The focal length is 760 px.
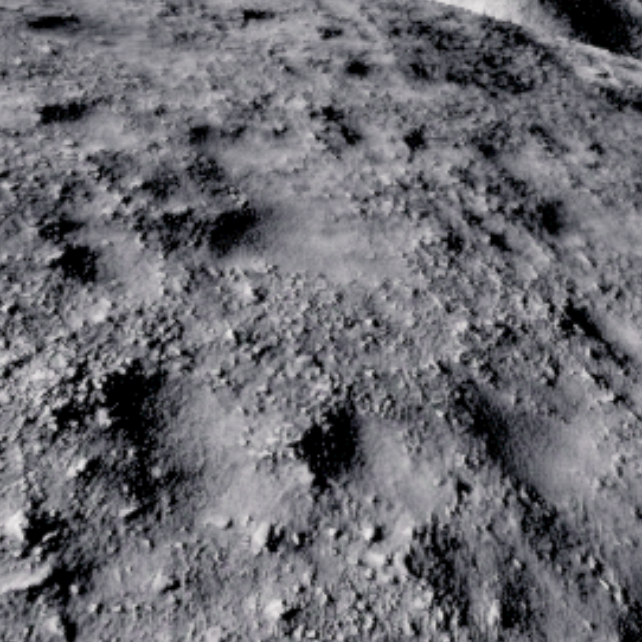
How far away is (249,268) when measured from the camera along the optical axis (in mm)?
5540

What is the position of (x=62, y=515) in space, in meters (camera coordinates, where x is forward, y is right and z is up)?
(3.36, -1.00, -0.76)

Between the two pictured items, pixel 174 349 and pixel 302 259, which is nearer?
pixel 174 349

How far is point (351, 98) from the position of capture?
975 cm

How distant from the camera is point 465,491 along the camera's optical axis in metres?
4.23

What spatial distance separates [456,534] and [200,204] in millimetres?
3400

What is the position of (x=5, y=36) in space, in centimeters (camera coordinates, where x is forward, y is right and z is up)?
(766, -296, 278)

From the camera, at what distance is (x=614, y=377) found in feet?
19.3

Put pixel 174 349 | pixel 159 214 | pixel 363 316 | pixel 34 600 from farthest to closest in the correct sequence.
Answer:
pixel 159 214 → pixel 363 316 → pixel 174 349 → pixel 34 600

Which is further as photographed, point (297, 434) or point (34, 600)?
point (297, 434)

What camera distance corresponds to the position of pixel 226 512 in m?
3.62

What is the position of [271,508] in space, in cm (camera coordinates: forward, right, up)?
(372, -20, -85)

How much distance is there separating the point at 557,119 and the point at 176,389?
33.3ft

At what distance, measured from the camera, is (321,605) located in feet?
11.0

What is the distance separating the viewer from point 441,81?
39.0ft

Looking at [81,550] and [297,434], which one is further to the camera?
[297,434]

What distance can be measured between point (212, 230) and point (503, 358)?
2.39m

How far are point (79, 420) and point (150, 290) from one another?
129cm

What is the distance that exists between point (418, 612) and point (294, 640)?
23.5 inches

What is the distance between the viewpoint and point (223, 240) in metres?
5.79

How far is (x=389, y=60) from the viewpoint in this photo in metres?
11.9

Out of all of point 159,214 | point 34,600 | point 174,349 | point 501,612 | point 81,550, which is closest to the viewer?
point 34,600

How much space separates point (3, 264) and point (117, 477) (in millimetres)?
1783
